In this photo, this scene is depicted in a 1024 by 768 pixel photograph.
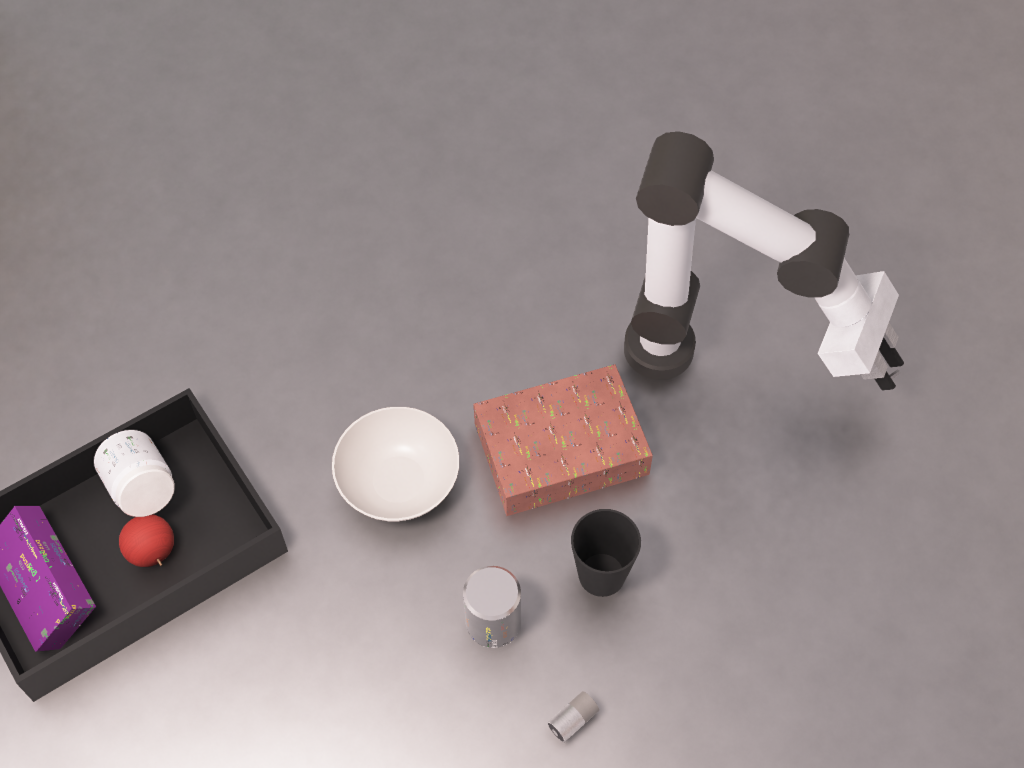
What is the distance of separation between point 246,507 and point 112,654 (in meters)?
0.265

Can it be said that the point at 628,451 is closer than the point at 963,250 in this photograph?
Yes

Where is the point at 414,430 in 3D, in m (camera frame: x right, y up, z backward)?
(-0.138, -0.066, -2.084)

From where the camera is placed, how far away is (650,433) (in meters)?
2.109

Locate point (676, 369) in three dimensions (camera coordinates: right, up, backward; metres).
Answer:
(0.238, 0.021, -2.132)

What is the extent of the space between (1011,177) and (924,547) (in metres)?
0.673

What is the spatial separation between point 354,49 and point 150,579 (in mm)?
980

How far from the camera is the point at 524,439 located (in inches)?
80.20

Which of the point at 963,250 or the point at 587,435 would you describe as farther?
the point at 963,250

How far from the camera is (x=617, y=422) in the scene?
6.724ft

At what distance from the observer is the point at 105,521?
80.43 inches

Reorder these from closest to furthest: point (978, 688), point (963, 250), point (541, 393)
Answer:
1. point (978, 688)
2. point (541, 393)
3. point (963, 250)

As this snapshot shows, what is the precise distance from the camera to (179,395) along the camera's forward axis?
205.9 cm

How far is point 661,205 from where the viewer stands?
1.810m

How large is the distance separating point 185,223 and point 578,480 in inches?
30.10

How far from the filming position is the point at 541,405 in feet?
6.771

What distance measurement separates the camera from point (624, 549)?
6.471ft
